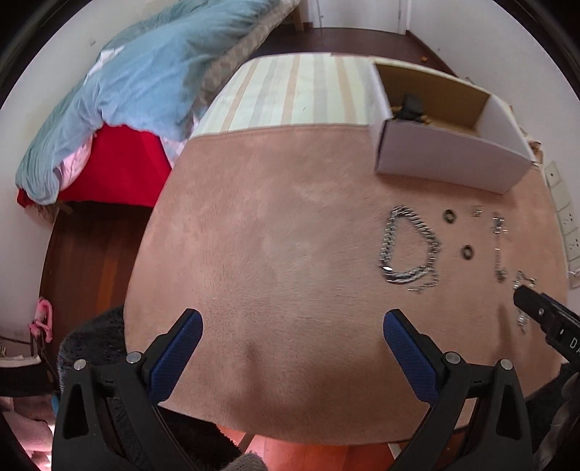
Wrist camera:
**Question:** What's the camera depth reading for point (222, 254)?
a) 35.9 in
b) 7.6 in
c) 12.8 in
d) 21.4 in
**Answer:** b) 7.6 in

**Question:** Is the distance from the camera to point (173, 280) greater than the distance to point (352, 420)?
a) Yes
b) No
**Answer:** a) Yes

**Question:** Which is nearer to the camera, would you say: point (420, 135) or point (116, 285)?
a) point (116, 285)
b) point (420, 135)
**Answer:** b) point (420, 135)

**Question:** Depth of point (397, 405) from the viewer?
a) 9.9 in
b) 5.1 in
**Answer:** b) 5.1 in

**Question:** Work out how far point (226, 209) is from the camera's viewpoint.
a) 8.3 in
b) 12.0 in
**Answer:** a) 8.3 in

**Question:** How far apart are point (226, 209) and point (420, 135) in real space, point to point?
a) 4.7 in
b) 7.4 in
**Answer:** b) 7.4 in

